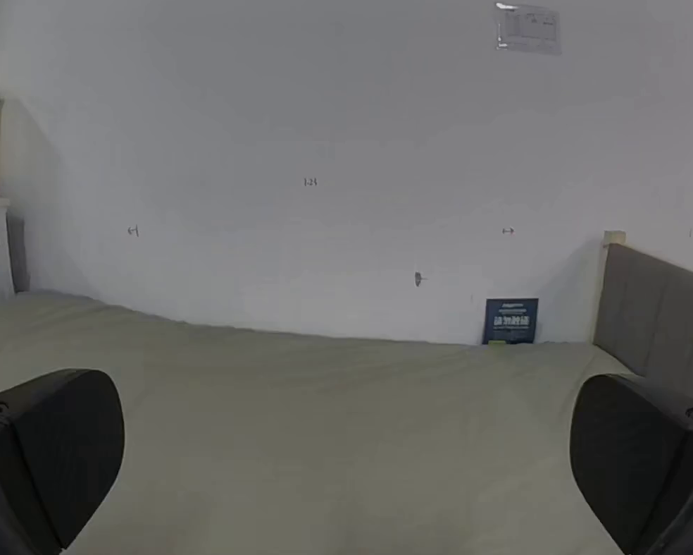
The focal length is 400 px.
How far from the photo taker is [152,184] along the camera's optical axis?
1.242 m

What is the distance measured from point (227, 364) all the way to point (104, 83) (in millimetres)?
1087

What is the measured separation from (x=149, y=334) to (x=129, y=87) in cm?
84.9

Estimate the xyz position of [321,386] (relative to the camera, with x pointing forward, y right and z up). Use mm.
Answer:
(938, -58, -261)

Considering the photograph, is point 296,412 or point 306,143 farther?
point 306,143

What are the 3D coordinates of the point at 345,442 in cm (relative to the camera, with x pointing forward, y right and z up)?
(73.9, -0.2, -31.9)

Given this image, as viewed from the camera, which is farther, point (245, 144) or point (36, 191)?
point (36, 191)

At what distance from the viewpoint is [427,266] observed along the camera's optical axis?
1220 millimetres

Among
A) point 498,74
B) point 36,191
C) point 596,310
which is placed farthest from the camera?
point 36,191

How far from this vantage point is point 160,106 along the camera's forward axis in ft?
3.830

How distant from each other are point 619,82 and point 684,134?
335mm

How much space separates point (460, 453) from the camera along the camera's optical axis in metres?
0.699

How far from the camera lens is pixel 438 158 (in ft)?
3.709

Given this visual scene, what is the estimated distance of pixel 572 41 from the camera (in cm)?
98.3

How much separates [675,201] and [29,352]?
80.93 inches

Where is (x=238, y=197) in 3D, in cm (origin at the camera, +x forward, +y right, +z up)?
(122.0, -34.5, 24.7)

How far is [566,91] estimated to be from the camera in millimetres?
1031

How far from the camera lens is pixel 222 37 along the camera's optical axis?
1.086 meters

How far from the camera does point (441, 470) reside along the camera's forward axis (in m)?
0.656

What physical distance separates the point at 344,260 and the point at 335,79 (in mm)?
558

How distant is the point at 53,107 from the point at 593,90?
1992 millimetres

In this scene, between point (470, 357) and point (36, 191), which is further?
point (36, 191)

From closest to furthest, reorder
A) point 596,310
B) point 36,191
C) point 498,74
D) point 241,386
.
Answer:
1. point 241,386
2. point 498,74
3. point 596,310
4. point 36,191
